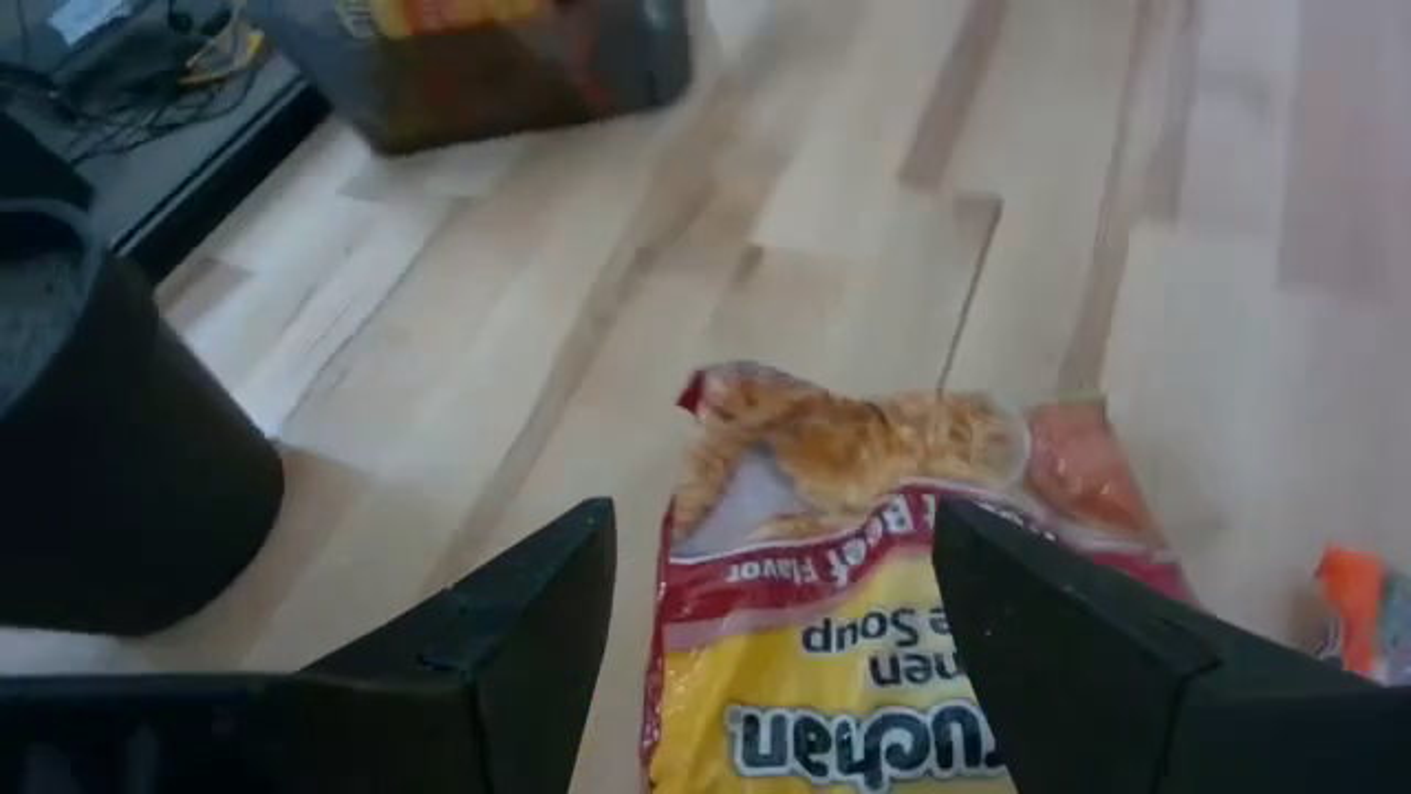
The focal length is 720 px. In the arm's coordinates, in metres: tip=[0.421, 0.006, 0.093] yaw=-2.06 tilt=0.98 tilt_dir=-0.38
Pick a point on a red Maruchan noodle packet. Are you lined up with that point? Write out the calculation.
Red Maruchan noodle packet: at (810, 695)
Where the gripper would land, going straight down: (800, 633)
Gap right in the picture ~ 0.001 m
Gap up in the picture ~ -0.013 m
Picture right, in the arm's axes = (cos(yaw), sin(yaw)) = (cos(-2.06), sin(-2.06)) = (-0.470, -0.883)
Picture up, in the arm's axes = (-sin(yaw), cos(yaw)) = (0.883, -0.470)
Move = gap right * picture right + gap up * picture up = 0.001 * (-0.470, -0.883) + (-0.013) * (0.883, -0.470) = (-0.012, 0.005) m
Target = tip + move = (0.421, 0.006) + (-0.012, 0.005) = (0.409, 0.011) m
Length of the move = sqrt((-0.012)**2 + 0.005**2) = 0.013 m
Lined up (within 0.02 m)? 0.013 < 0.02, so yes
